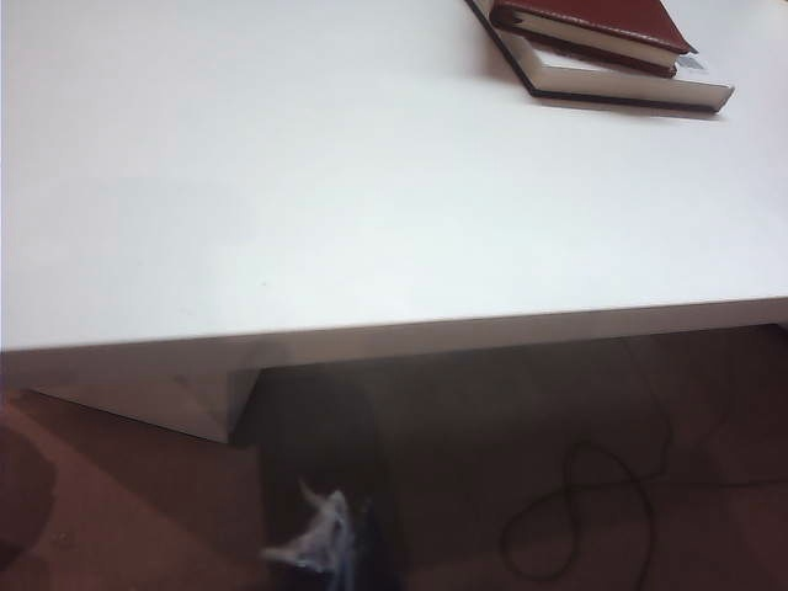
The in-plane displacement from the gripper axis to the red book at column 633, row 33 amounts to 16.9 cm right and 4.9 cm up.
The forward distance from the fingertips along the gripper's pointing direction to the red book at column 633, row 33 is 37.8 cm.
